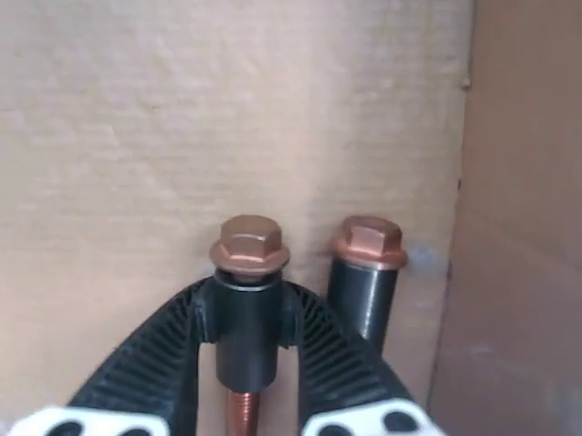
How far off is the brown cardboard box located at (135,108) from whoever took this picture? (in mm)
Somewhere near 128 mm.
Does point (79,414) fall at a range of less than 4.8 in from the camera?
yes
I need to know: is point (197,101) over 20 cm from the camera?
no
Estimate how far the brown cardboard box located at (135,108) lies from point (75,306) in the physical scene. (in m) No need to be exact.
Roughly 0.07 m in a straight line.
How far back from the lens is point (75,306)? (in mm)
Estimated at 141 mm.
